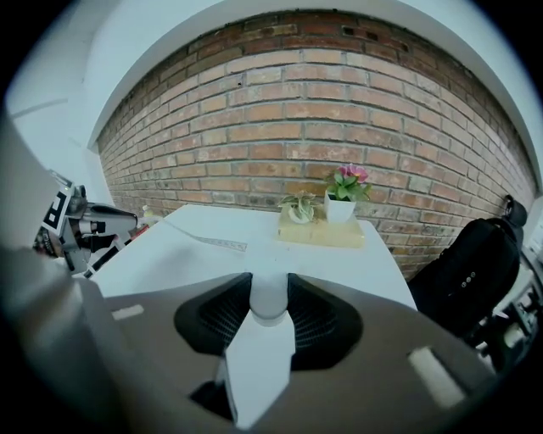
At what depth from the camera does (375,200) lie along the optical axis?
0.36 metres

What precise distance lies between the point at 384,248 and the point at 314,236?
0.20 meters

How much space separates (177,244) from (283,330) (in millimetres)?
351

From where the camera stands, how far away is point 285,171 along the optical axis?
1.295 ft

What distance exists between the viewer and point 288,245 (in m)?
0.32

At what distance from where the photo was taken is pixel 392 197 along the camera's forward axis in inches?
13.30

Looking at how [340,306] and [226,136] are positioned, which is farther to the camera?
[226,136]

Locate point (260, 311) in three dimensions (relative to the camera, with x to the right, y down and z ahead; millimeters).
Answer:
(-10, 81, 90)

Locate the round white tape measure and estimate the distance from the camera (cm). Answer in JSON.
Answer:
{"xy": [268, 301], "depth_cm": 9.3}

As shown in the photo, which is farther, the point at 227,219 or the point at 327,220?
the point at 227,219

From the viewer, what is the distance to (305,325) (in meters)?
0.07

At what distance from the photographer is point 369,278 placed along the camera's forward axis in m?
0.21

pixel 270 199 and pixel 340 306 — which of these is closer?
pixel 340 306

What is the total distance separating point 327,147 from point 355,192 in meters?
0.17

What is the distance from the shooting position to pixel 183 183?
51.6cm

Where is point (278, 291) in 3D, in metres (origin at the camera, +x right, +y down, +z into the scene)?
(0.005, 0.065, 0.096)

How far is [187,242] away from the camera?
33.2cm

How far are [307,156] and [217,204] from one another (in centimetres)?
40.0
